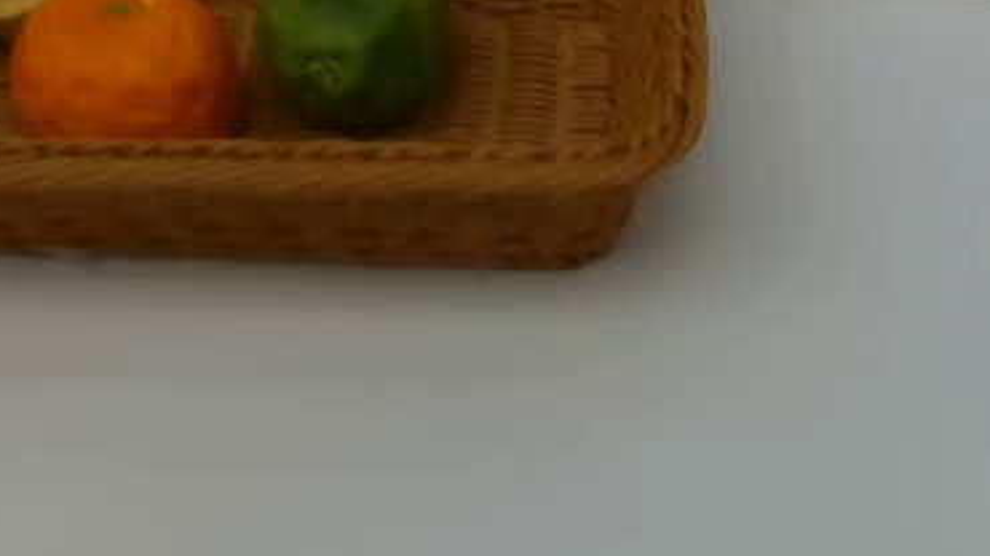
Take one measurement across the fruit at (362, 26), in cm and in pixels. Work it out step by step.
Physical span: about 6.5 cm
Endpoints: (258, 26), (448, 26)
Span in pixels = 448 - 258 = 190 px
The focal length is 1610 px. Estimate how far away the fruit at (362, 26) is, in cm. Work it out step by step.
Depth = focal length * physical span / span in pixels = 1610 * 6.5 / 190 = 55.1 cm
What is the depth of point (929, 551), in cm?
47.7
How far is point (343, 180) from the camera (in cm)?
48.4
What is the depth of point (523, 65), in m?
0.630
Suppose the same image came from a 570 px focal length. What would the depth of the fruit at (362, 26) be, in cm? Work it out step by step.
Depth = focal length * physical span / span in pixels = 570 * 6.5 / 190 = 19.5 cm
